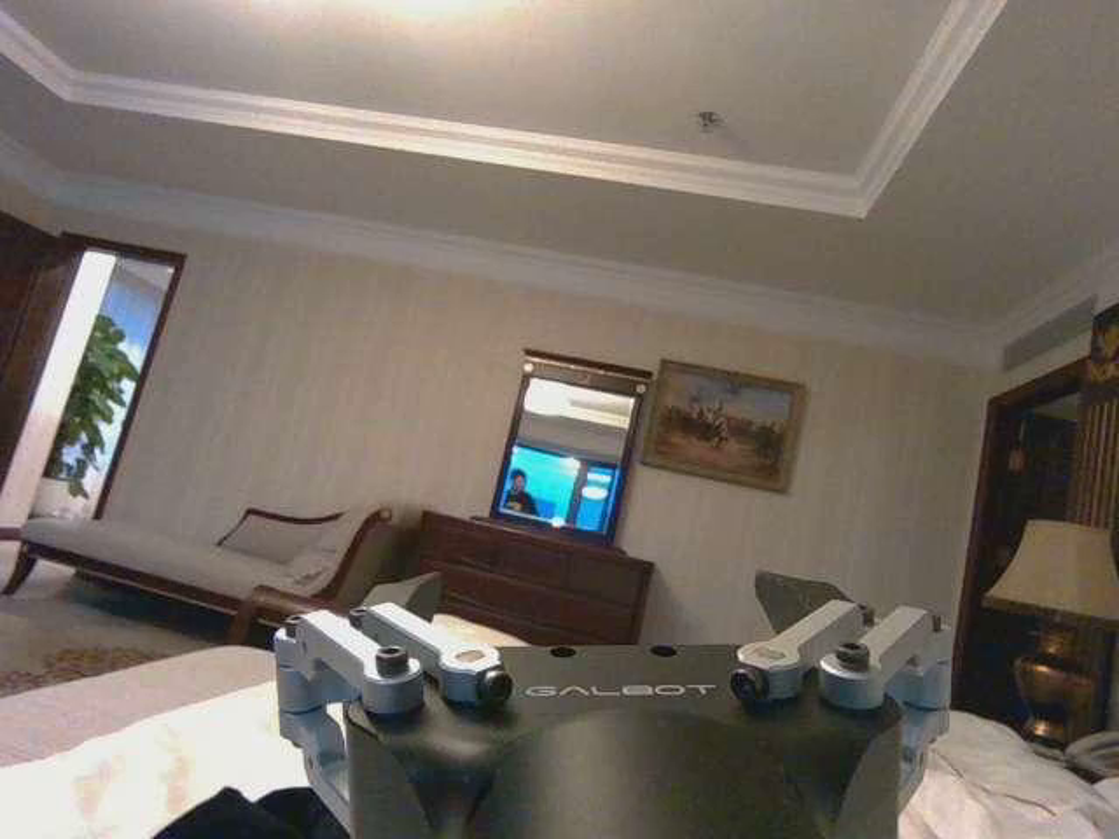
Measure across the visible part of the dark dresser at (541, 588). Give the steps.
True size ≈ 110.3 cm
Edge pixels: (416, 561), (643, 611)
Size in the image = √((643 - 416)² + (611 - 561)²) = 232 px
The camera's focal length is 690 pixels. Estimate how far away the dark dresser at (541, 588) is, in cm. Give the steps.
Depth = focal length × true size / size in the image = 690 × 110.3 / 232 = 328.0 cm
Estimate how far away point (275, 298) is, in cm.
416.8
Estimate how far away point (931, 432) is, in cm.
359.4
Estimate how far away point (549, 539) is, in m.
3.257
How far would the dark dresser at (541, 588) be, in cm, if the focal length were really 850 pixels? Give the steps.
Depth = focal length × true size / size in the image = 850 × 110.3 / 232 = 404.1 cm
